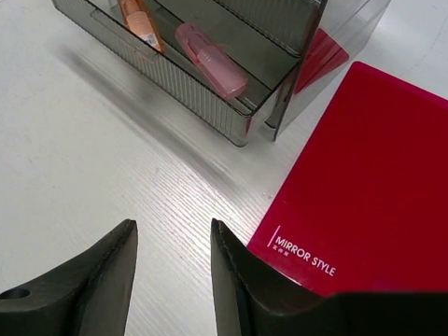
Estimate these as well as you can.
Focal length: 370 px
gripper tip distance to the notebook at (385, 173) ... 26.2cm
